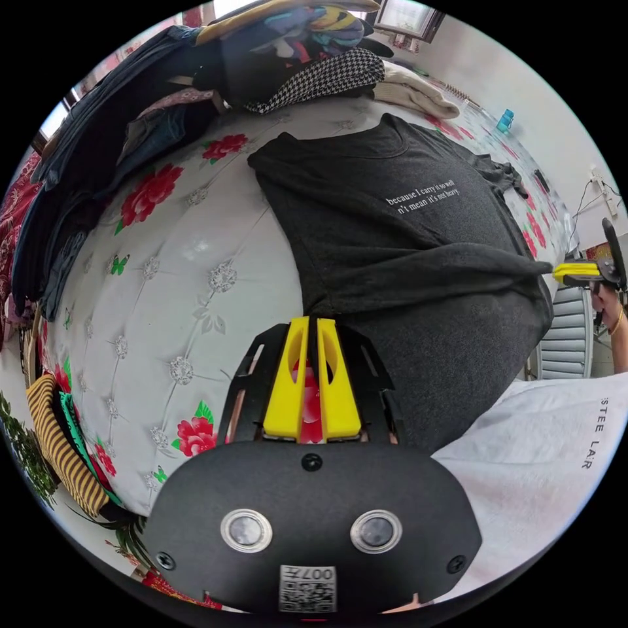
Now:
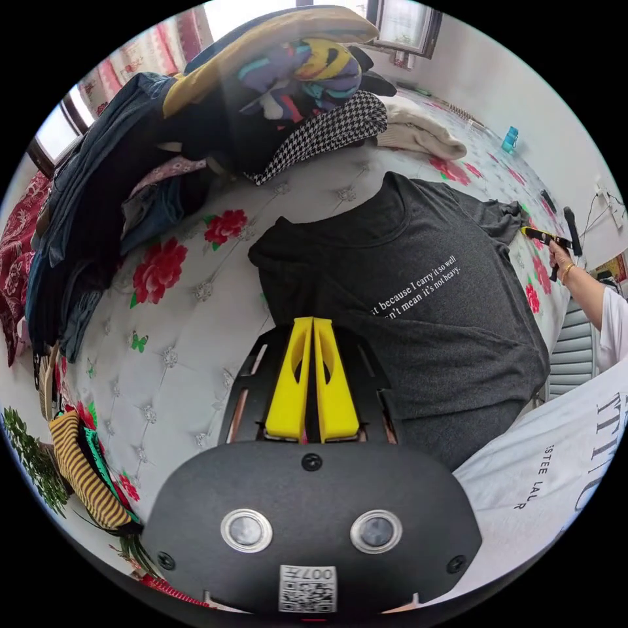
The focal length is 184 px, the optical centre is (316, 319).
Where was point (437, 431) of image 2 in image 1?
[461, 344]
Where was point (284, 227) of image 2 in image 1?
[285, 140]
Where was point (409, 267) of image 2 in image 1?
[411, 178]
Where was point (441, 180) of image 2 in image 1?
[436, 129]
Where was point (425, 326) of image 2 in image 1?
[434, 225]
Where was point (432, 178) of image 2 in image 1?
[427, 127]
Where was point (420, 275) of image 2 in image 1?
[423, 186]
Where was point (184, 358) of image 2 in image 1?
[166, 264]
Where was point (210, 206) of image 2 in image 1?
[209, 135]
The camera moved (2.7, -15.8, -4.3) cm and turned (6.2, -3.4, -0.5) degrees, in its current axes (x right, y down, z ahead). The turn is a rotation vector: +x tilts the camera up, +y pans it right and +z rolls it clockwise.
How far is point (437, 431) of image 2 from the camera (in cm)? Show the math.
In image 1: (461, 344)
Lens distortion: too large to triangulate
Depth ≈ 29.1 cm
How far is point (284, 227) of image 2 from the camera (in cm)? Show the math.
In image 1: (285, 140)
Lens distortion: too large to triangulate
Depth ≈ 36.7 cm
